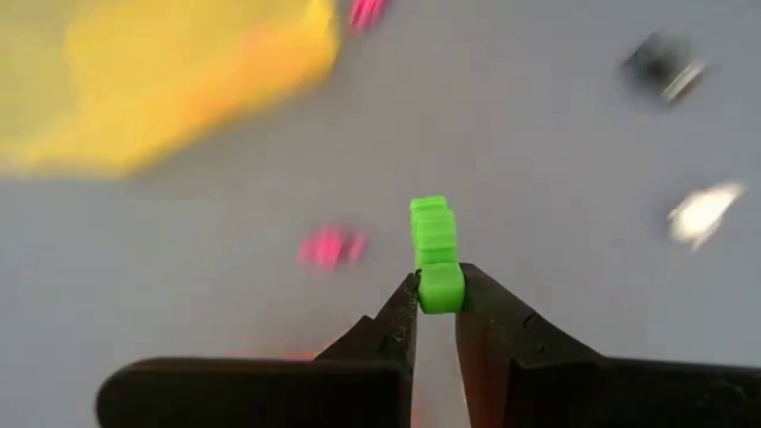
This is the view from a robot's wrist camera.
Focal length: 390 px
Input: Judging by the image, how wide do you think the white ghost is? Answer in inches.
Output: 0.8
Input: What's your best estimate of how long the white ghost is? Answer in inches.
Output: 1.6
